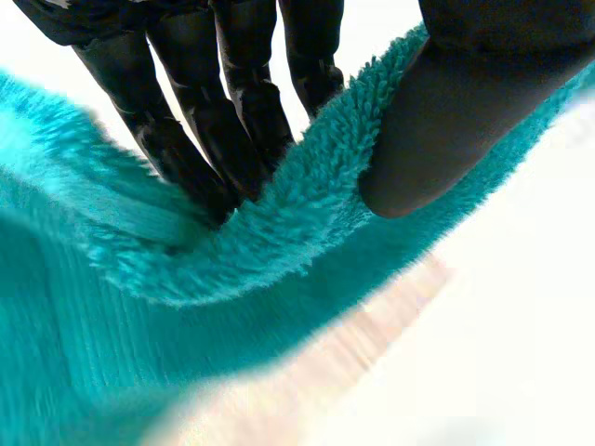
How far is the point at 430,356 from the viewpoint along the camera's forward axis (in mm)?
559

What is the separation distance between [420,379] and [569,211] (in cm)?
38.5

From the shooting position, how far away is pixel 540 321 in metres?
0.50

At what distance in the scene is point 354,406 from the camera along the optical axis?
53.0 cm

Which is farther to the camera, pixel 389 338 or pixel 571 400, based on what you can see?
pixel 389 338

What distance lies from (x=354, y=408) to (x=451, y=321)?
201 millimetres

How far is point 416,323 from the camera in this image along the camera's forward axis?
576mm

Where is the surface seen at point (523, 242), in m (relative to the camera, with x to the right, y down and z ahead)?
(0.379, 0.028, 0.609)

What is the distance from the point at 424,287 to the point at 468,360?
4.85 inches

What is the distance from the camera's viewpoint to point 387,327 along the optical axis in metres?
0.57

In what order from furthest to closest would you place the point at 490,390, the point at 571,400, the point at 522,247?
1. the point at 522,247
2. the point at 490,390
3. the point at 571,400

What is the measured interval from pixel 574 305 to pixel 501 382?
0.14m

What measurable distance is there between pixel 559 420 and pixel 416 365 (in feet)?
0.69

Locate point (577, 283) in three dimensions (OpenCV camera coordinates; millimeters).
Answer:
(395, 82, 511)

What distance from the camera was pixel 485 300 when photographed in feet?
1.91

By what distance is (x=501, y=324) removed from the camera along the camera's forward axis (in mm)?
551

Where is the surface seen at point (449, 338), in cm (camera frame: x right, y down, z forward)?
(23.5, 17.5, 56.4)

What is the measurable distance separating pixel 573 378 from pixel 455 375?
17.1 cm

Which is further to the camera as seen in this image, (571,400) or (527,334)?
(527,334)

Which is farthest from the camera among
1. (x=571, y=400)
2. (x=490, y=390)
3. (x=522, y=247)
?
(x=522, y=247)

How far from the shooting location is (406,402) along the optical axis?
0.54 meters

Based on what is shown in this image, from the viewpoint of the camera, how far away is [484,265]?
603 millimetres
